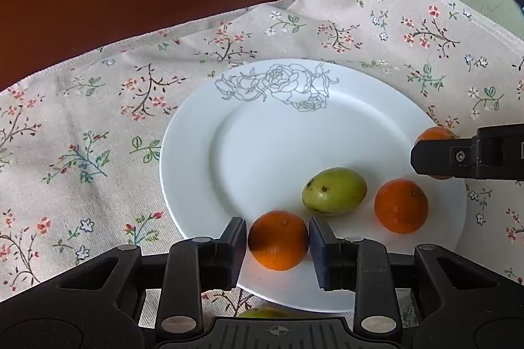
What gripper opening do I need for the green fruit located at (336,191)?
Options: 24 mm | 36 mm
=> 36 mm
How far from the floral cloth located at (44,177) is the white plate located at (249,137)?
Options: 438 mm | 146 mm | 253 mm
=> 146 mm
